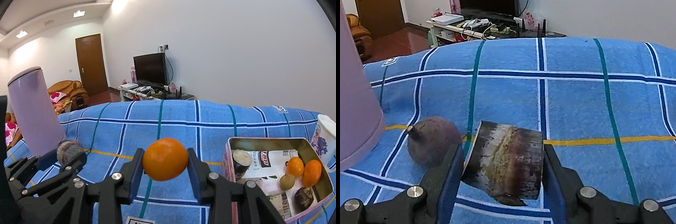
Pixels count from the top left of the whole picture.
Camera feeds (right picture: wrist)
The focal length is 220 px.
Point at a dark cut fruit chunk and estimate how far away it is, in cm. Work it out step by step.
Position in the image: (506, 162)
Opposite edges: (468, 155), (542, 173)
Span in the image = sqrt((542 - 468)^2 + (173 - 155)^2) = 76 px
Physical span ≈ 3.5 cm
Depth = focal length * physical span / span in the image = 220 * 3.5 / 76 = 10.1 cm
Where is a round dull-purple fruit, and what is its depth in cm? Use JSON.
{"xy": [433, 140], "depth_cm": 17.3}
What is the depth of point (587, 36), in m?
1.359
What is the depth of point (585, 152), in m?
0.194
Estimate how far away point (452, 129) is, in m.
0.189
